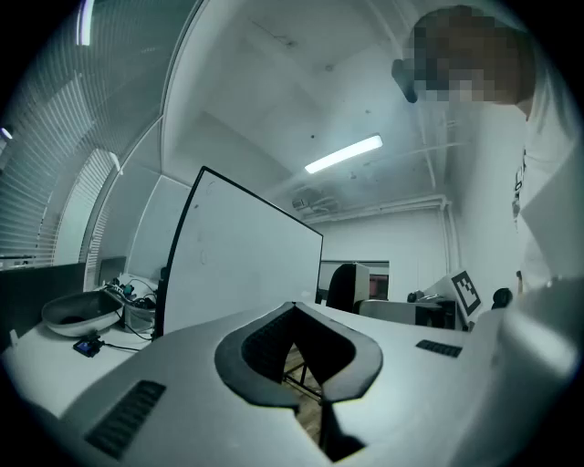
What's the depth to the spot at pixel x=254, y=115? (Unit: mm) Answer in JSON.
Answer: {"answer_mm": 1979}
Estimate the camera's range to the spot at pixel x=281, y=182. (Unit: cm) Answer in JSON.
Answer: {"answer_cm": 333}
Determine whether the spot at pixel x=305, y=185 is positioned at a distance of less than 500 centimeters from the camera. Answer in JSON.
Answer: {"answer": true}
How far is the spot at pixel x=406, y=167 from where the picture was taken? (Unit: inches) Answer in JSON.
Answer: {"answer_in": 70}
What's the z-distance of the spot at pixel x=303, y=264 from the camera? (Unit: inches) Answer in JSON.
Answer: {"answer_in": 45}
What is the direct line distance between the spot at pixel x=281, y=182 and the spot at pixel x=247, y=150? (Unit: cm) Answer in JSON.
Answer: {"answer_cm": 111}
